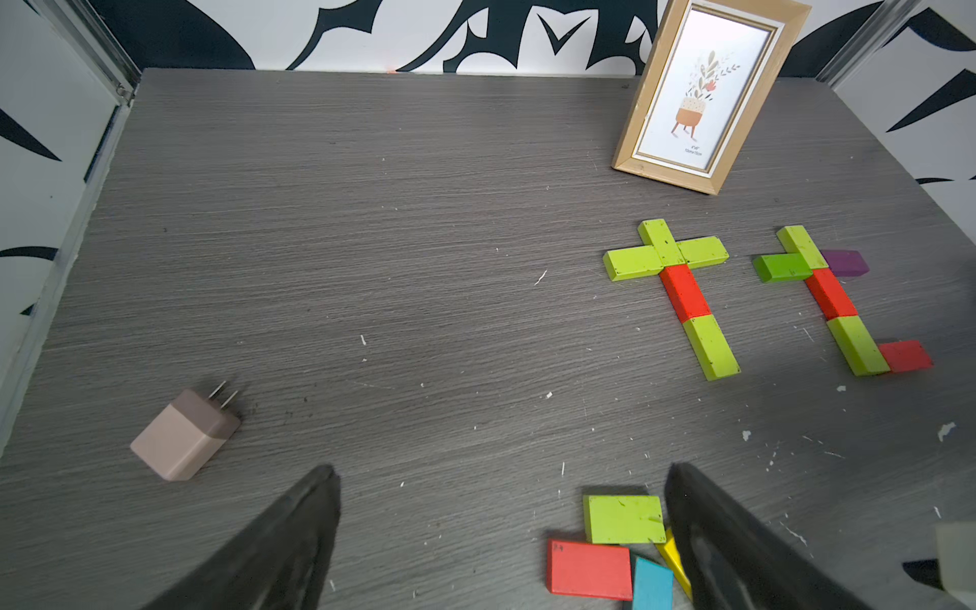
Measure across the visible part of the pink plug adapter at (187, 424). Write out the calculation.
True size ≈ 4.6 cm
Endpoints: (168, 405), (215, 451)
Apparent size = √((215 - 168)² + (451 - 405)²) = 66 px
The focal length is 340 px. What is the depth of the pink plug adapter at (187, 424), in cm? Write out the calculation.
Depth = focal length · true size / apparent size = 340 · 4.6 / 66 = 23.7 cm
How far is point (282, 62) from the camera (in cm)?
46.6
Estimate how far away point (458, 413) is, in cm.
29.6
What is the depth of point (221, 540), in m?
0.238
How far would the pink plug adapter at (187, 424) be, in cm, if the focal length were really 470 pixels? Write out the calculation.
Depth = focal length · true size / apparent size = 470 · 4.6 / 66 = 32.8 cm
